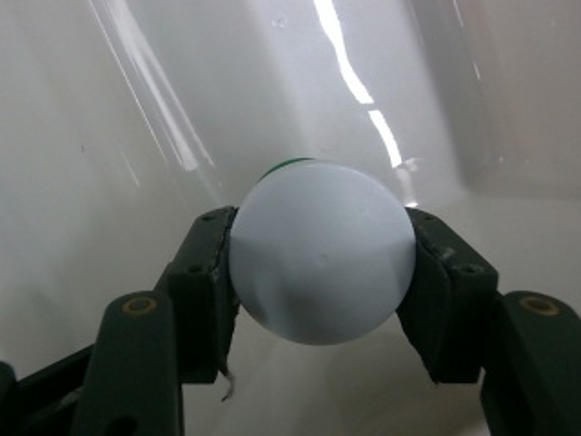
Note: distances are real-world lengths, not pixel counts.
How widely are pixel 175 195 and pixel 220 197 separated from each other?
0.070ft

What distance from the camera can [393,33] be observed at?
176 mm

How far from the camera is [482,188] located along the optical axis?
0.622 feet

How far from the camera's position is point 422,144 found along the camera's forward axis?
0.609 feet

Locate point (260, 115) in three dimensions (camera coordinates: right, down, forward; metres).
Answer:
(-0.014, -0.047, 0.181)

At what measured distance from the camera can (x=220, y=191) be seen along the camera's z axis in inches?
7.36

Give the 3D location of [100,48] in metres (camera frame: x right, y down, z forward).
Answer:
(-0.084, -0.075, 0.172)

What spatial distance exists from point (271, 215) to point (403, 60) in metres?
0.13

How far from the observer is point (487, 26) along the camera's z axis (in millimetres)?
174

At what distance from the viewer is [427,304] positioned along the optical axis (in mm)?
80

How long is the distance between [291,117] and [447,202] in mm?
85

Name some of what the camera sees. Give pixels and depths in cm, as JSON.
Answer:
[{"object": "round white ball", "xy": [320, 264], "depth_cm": 8.2}]

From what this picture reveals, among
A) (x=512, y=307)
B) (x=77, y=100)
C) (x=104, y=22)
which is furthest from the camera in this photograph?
(x=104, y=22)

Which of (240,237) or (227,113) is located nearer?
(240,237)

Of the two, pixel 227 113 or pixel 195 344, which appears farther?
pixel 227 113

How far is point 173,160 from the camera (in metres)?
0.18

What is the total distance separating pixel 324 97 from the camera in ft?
0.59

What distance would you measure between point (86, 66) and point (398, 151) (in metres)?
0.14
